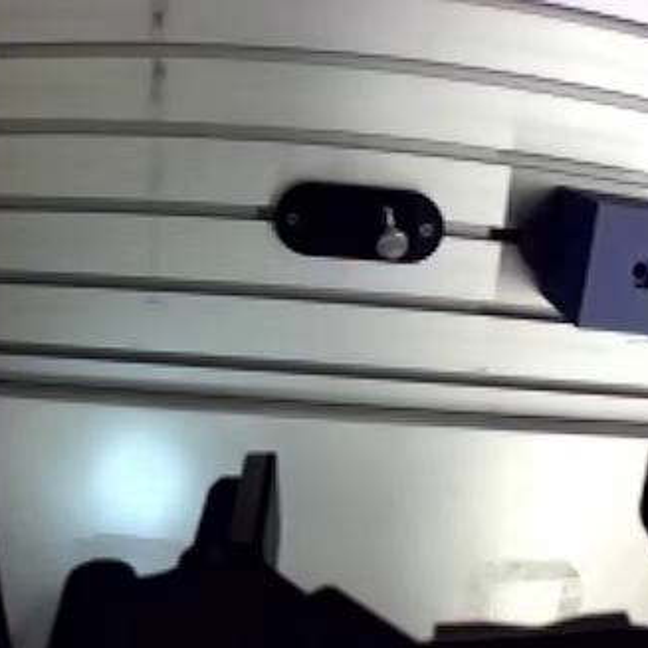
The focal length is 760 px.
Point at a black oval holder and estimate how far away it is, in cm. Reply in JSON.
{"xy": [359, 220], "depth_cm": 45.6}
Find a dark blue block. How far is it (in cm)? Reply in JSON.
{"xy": [617, 260], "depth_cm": 41.1}
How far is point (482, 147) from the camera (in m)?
0.453
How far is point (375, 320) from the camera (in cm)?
49.3
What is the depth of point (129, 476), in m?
0.512
